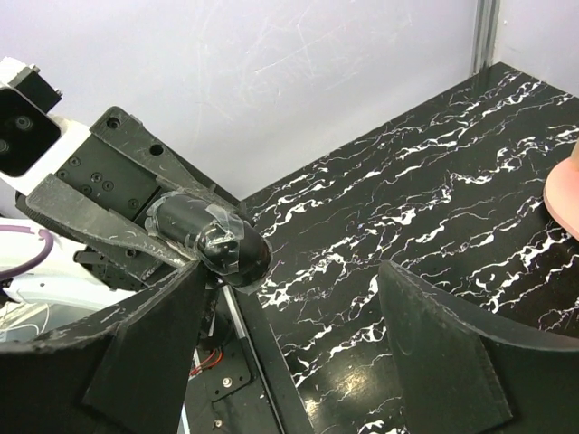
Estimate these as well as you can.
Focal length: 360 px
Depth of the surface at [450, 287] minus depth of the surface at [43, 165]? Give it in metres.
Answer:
0.312 m
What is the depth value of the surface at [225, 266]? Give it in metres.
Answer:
0.137 m
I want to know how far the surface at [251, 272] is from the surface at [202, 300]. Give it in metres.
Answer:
0.024 m
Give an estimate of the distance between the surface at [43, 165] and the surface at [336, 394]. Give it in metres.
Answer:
0.434 m
